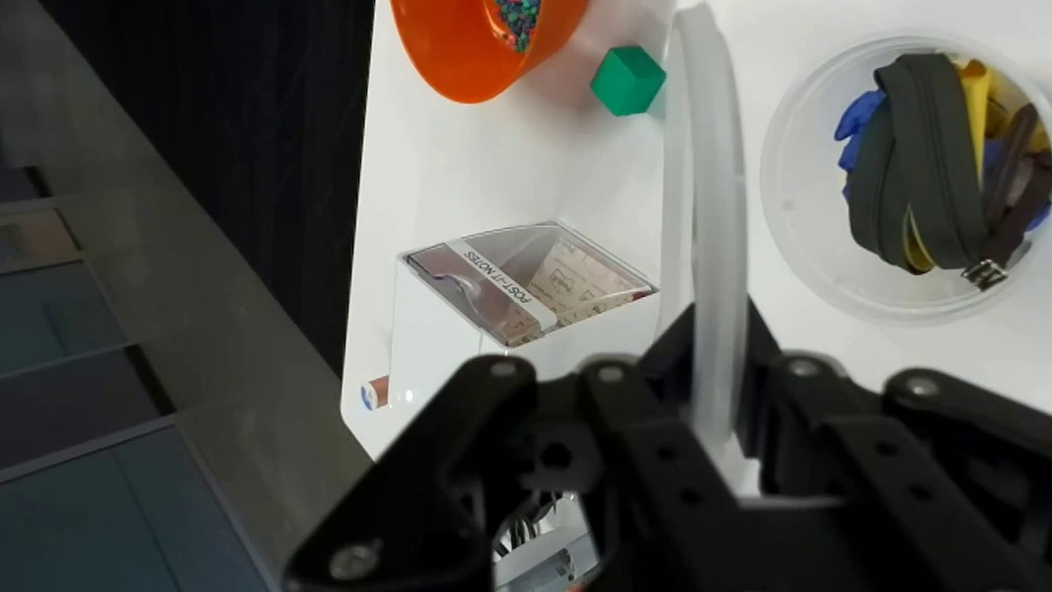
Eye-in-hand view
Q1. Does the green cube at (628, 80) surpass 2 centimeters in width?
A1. yes

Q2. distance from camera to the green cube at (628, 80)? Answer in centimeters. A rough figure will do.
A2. 43 centimeters

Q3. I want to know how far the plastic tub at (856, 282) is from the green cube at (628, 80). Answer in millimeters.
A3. 187 millimeters

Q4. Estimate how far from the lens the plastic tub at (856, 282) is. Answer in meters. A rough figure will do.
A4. 0.31 meters

